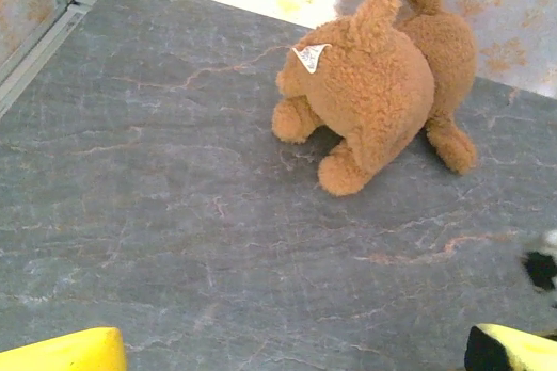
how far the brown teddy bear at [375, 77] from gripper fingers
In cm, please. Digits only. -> 27
